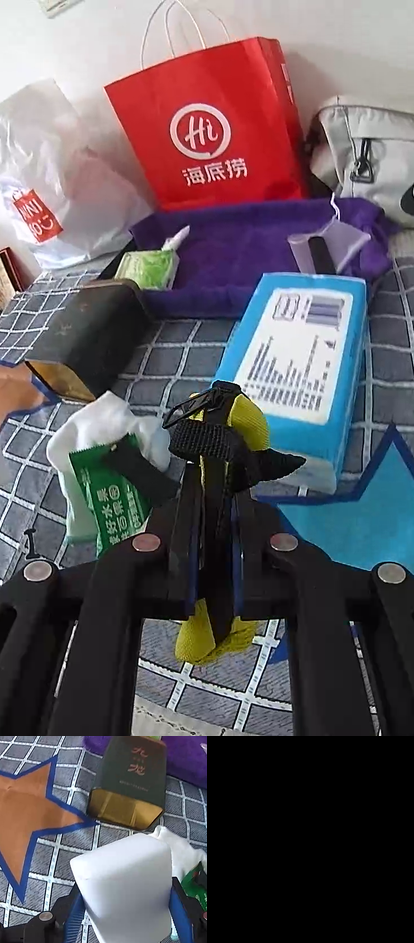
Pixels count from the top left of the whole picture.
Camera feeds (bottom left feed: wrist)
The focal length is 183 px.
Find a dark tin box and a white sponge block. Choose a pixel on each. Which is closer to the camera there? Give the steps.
Dark tin box: at (130, 785), depth ~ 18.1 cm
White sponge block: at (127, 896), depth ~ 8.9 cm
Compare the depths: 8.9 < 18.1
Closer to the camera: white sponge block
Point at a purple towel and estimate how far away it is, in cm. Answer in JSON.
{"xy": [184, 747], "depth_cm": 34.6}
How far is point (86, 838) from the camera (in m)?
0.210
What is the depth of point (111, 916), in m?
0.090
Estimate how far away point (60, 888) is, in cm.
17.6
